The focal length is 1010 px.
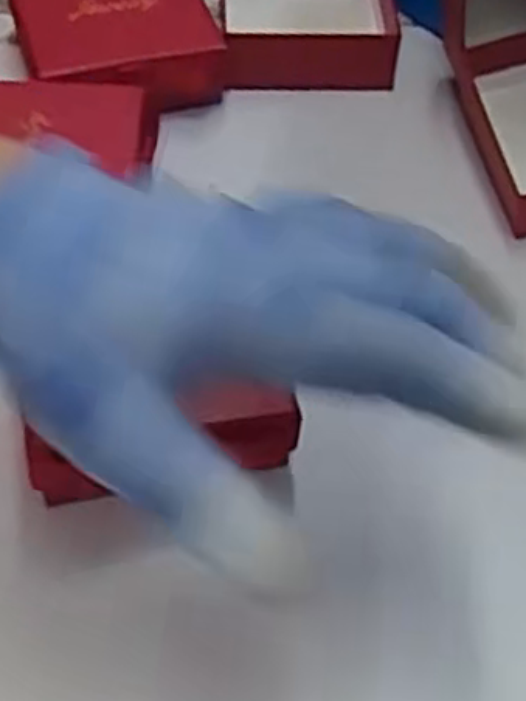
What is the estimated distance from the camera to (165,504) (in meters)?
0.227

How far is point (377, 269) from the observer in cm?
24.0

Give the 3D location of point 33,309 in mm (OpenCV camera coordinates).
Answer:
(-52, -9, 226)

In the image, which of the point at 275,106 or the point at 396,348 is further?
the point at 275,106

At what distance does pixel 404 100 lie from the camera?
505 mm

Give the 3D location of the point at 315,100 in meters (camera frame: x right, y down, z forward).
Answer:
(0.027, -0.127, 0.504)

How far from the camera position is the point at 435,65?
527 mm

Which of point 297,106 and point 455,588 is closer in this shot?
point 455,588

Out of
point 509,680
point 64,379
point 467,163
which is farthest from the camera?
point 467,163

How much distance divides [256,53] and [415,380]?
300mm

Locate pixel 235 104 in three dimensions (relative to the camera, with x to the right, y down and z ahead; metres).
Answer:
(-0.014, -0.123, 0.498)

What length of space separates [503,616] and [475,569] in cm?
1.7

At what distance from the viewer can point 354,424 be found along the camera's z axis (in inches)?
13.83

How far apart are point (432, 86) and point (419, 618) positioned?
0.939 feet

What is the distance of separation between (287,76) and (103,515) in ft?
0.832

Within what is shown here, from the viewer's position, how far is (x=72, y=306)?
22.7 cm

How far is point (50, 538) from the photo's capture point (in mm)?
352

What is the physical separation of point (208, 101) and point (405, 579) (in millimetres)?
262

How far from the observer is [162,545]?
1.143ft

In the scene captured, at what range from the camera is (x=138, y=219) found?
0.238 meters

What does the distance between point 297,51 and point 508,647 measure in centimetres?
29.3

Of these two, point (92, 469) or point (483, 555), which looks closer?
point (92, 469)

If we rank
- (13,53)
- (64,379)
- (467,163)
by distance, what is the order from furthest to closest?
1. (13,53)
2. (467,163)
3. (64,379)
